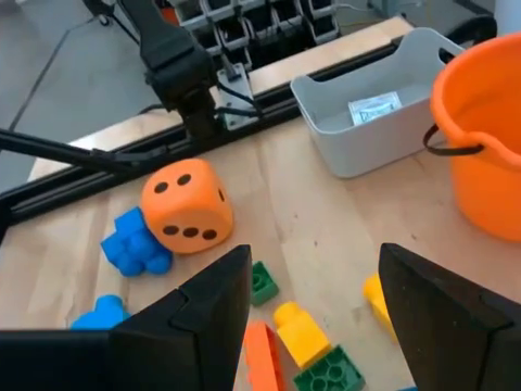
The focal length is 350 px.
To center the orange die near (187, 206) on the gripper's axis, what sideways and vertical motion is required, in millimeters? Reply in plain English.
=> To center the orange die near (187, 206) on the tool axis, the gripper moves 107 millimeters to the left and 80 millimeters down.
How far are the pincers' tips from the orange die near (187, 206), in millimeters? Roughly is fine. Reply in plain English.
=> The gap from the gripper tips to the orange die near (187, 206) is around 274 millimeters.
